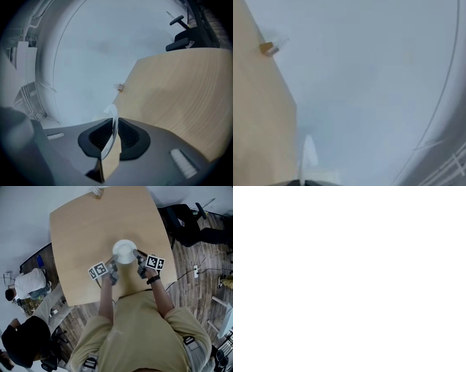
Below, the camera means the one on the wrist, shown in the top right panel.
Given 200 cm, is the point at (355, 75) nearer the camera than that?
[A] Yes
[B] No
[A]
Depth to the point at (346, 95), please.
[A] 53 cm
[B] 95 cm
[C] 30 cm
[B]
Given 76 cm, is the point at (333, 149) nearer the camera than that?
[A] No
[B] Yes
[A]
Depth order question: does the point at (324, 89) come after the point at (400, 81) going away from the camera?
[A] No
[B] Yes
[A]
